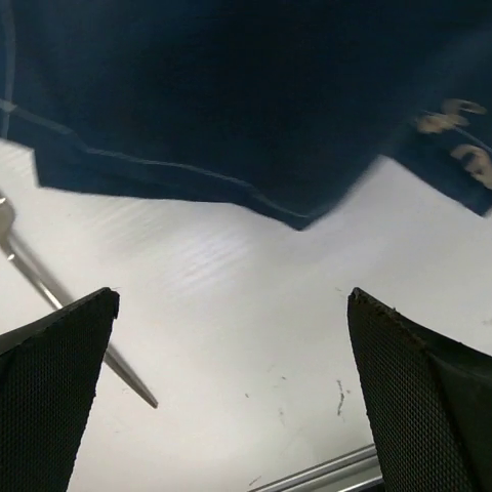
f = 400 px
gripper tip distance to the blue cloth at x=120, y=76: 123 millimetres
